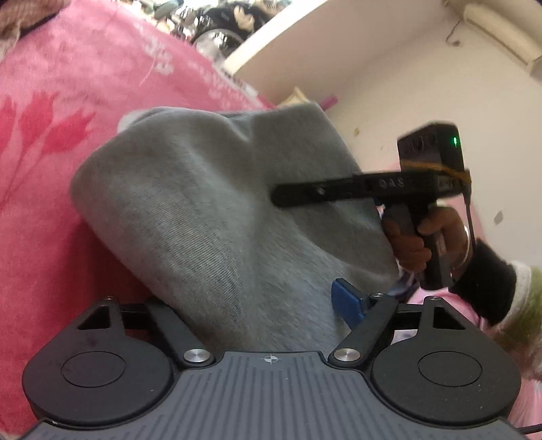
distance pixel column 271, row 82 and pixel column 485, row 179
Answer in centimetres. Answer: 154.1 centimetres
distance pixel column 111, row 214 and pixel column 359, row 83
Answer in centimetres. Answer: 212.4 centimetres
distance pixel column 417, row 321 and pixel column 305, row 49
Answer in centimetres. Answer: 183.0 centimetres
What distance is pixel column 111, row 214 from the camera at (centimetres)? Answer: 10.5 centimetres
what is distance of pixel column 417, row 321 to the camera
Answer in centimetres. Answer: 8.1 centimetres
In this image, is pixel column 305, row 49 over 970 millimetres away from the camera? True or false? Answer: true
